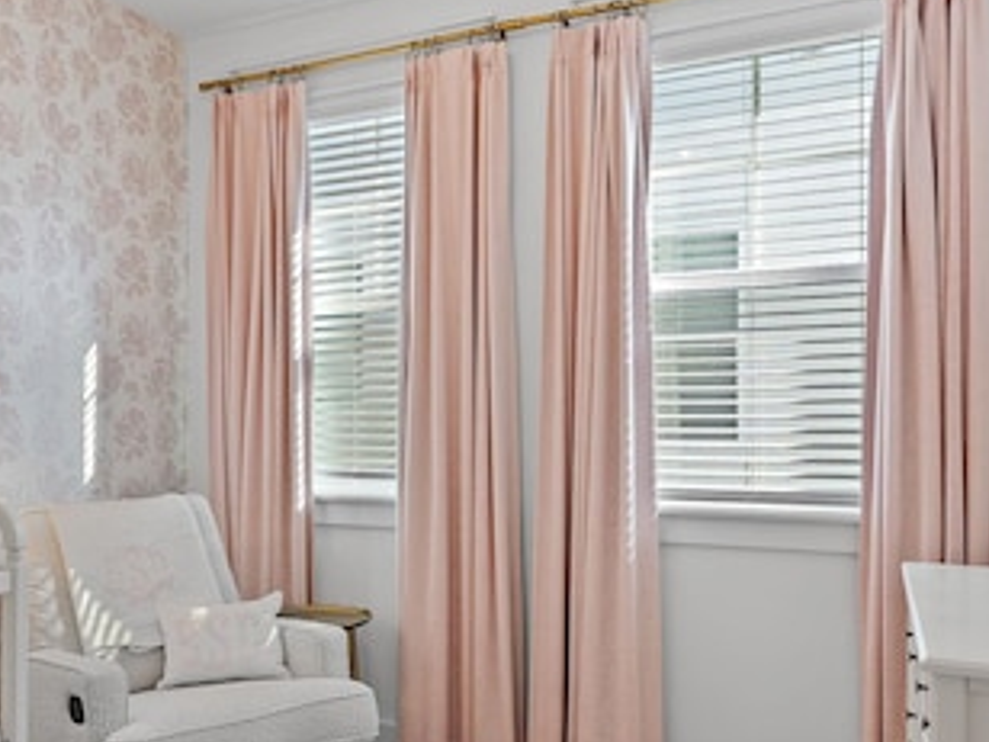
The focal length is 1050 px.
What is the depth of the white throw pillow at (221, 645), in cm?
274.8
